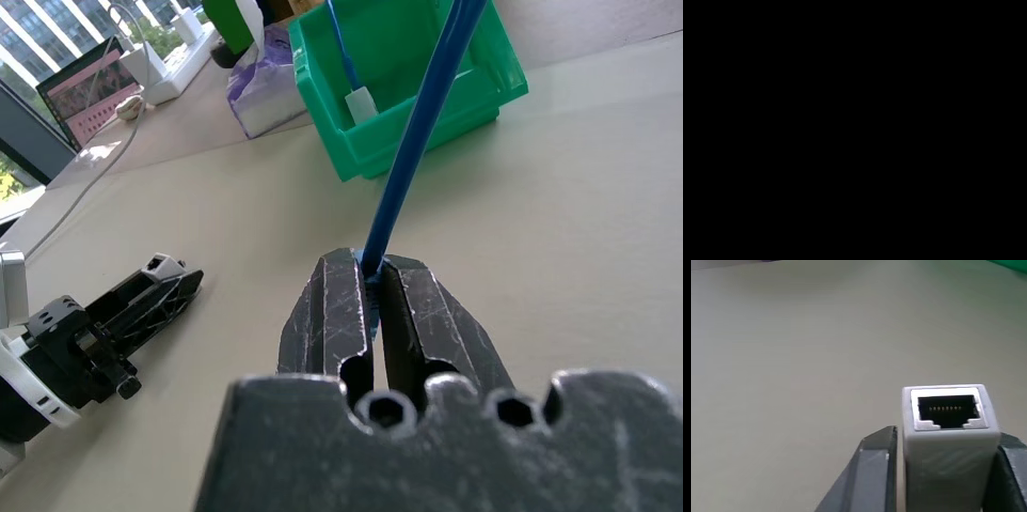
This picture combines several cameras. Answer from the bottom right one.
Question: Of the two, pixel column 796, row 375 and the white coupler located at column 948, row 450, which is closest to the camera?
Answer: white coupler located at column 948, row 450

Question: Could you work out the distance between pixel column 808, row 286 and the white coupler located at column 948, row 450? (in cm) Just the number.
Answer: 16

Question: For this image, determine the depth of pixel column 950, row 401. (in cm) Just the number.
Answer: 8

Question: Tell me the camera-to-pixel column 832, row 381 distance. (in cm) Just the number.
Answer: 14

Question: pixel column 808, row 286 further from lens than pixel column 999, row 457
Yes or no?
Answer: Yes.

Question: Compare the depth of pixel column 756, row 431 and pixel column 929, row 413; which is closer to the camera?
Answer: pixel column 929, row 413

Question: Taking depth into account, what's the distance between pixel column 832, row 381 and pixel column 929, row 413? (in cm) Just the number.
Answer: 7

